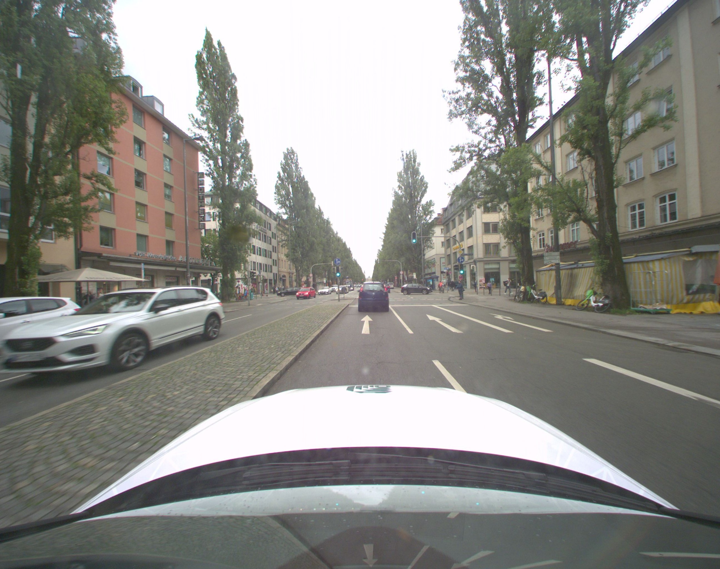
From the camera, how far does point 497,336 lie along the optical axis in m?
7.43

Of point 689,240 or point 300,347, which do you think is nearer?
point 300,347

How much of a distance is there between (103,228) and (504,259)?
159ft

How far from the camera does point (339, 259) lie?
80.0 feet

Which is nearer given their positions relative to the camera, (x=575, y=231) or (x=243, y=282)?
(x=575, y=231)

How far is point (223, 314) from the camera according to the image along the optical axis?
8.84 metres

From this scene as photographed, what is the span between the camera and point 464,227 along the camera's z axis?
1930 inches

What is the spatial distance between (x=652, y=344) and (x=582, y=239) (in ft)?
64.1

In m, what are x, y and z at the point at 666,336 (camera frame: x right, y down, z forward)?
(7.60, 1.33, 6.79)

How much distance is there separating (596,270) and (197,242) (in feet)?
120

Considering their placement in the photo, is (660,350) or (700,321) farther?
(700,321)

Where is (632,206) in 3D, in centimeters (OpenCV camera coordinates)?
(1781, -504, 1791)

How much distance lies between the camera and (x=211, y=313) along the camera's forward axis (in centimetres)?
809

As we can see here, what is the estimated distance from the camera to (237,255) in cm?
2870

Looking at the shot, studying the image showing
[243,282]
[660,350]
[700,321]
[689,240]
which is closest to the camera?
[660,350]

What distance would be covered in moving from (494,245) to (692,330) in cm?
4390

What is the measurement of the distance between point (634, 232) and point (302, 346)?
2276 cm

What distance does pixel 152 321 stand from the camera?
19.4 feet

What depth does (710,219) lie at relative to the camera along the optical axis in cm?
1371

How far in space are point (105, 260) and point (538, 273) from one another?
104 ft

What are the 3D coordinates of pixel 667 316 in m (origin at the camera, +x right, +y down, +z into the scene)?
(10.46, 1.15, 9.32)

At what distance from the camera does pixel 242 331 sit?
30.5 ft

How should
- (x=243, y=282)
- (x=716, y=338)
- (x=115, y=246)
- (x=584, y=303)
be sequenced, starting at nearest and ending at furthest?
(x=716, y=338)
(x=584, y=303)
(x=115, y=246)
(x=243, y=282)
